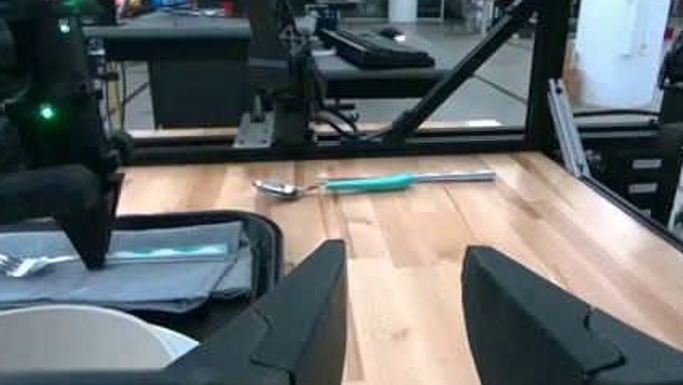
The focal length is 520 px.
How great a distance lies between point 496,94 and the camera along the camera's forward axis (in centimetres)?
338.7

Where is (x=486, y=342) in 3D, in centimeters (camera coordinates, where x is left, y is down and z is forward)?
(-2.5, 2.6, 9.1)

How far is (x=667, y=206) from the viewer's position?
0.770 metres

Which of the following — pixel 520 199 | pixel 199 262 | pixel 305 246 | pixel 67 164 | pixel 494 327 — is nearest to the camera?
pixel 494 327

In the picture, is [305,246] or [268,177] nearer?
[305,246]

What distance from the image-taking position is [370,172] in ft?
2.173

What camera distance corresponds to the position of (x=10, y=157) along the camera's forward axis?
1.186 ft

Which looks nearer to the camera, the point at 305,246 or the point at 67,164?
the point at 67,164

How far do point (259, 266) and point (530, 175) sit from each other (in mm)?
370

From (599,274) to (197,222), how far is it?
1.219ft

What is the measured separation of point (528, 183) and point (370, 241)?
23.8cm

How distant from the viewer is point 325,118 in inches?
29.41

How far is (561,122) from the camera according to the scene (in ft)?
2.219

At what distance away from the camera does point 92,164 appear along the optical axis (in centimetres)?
39.2

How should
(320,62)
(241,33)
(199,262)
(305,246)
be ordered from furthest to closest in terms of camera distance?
1. (320,62)
2. (241,33)
3. (305,246)
4. (199,262)

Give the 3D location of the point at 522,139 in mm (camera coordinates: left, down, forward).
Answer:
(-255, -74, 726)

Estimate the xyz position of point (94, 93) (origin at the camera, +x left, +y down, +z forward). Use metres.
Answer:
(0.179, -0.072, 0.380)

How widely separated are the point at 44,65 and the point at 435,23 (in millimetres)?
4403

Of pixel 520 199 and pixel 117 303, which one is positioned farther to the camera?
pixel 520 199

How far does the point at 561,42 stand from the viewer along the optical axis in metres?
0.677

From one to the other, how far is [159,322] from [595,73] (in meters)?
3.723

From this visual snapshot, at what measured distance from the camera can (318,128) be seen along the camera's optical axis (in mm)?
743
